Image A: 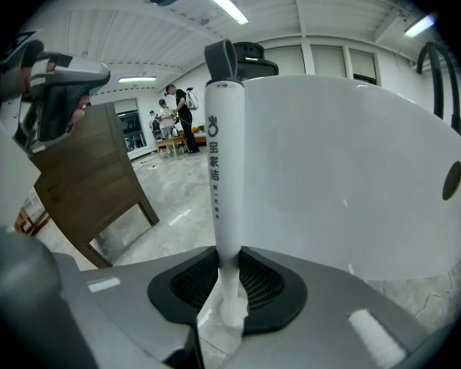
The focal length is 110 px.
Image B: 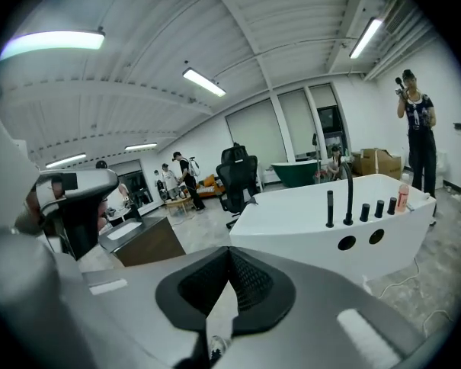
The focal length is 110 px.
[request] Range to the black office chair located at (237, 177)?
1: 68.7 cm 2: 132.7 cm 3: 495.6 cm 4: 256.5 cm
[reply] 2
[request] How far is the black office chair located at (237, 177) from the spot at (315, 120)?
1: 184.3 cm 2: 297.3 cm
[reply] 2
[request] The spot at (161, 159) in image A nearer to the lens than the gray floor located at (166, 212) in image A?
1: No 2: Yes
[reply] 1
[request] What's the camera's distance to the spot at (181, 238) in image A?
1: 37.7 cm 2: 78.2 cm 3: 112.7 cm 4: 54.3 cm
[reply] 4
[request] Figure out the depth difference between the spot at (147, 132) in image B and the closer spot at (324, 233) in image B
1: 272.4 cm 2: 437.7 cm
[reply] 1
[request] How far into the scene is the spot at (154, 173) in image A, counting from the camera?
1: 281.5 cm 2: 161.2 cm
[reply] 2
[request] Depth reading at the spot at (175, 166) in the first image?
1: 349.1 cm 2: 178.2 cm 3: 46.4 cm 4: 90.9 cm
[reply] 2
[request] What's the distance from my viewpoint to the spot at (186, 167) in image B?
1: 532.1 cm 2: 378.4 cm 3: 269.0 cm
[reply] 3
